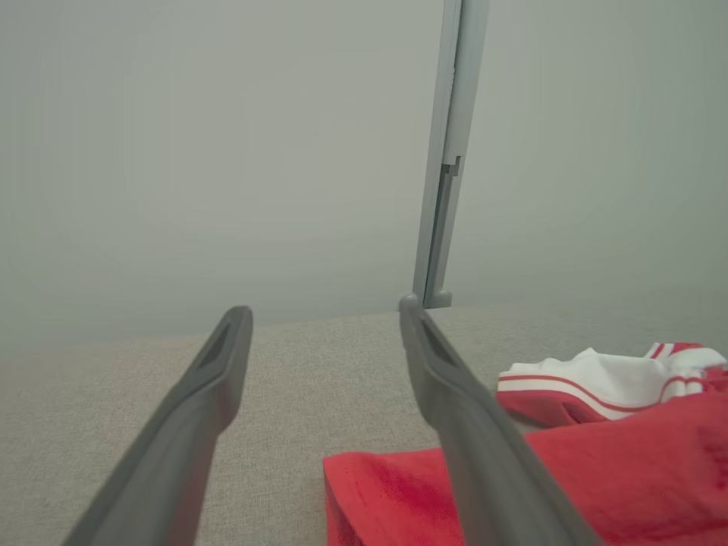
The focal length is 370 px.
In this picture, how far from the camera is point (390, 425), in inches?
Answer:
10.4 in
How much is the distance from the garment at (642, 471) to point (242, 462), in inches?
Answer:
8.5 in
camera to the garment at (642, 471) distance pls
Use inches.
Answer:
7.0 in
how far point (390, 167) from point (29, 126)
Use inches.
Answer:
21.1 in
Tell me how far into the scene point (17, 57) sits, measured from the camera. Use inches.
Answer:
17.2 in
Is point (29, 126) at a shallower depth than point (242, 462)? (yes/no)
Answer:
No
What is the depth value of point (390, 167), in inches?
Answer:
25.6 in
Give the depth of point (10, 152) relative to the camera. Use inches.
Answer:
18.6 in
